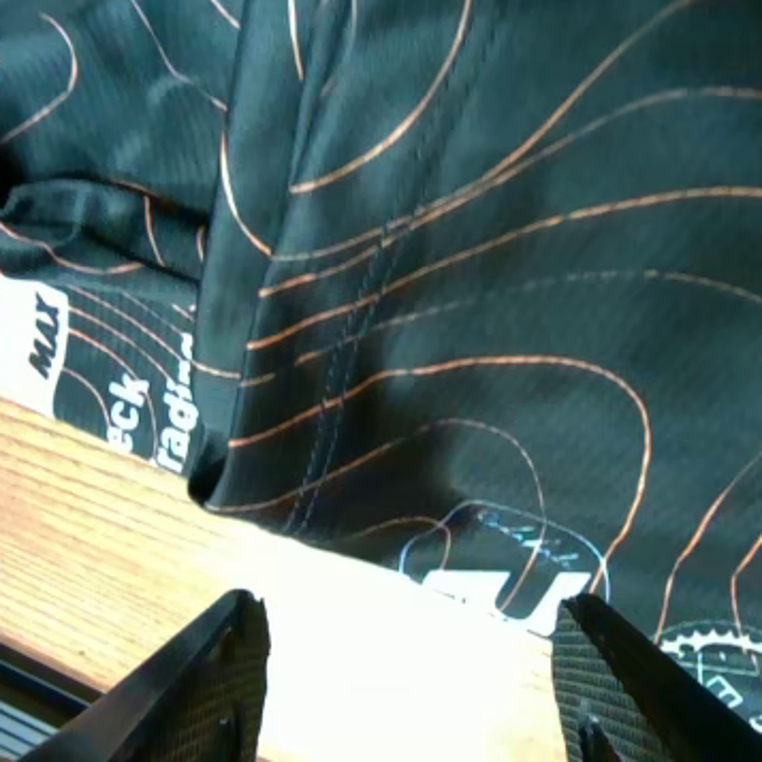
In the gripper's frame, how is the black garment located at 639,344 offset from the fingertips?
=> Right 0.039 m / up 0.028 m / forward 0.036 m
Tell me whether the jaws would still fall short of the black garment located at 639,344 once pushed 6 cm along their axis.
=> No
